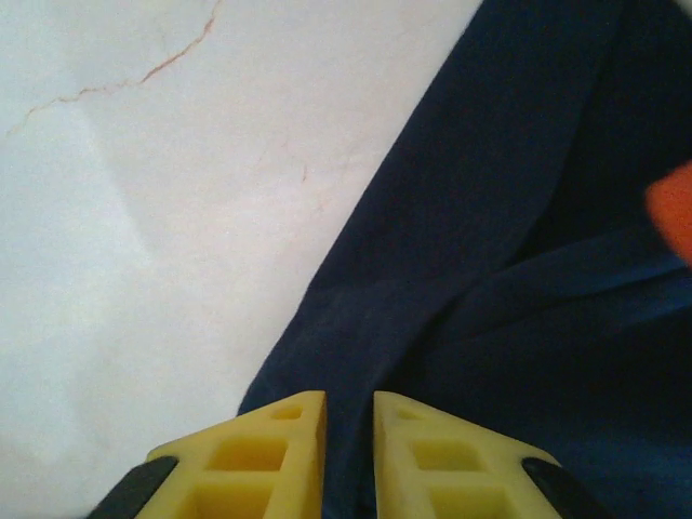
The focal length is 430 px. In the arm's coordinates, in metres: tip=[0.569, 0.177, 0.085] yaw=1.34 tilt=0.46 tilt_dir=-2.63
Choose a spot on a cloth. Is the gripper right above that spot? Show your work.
Cloth: pixel (501, 285)
Where the gripper would land: (387, 357)
Error right in the picture: about 0.032 m
Error up in the picture: about 0.022 m
Picture right, in the arm's axes = (cos(yaw), sin(yaw)) = (cos(1.34), sin(1.34)) = (0.229, 0.973)
Picture up, in the arm's axes = (-sin(yaw), cos(yaw)) = (-0.973, 0.229)
Move = error right * picture right + error up * picture up = 0.032 * (0.229, 0.973) + 0.022 * (-0.973, 0.229) = (-0.014, 0.036) m
New position = tip + move = (0.569, 0.177) + (-0.014, 0.036) = (0.555, 0.213) m
Distance to move = sqrt((-0.014)^2 + 0.036^2) = 0.039 m
Lined up (within 0.02 m)? 0.039 >= 0.02, so no
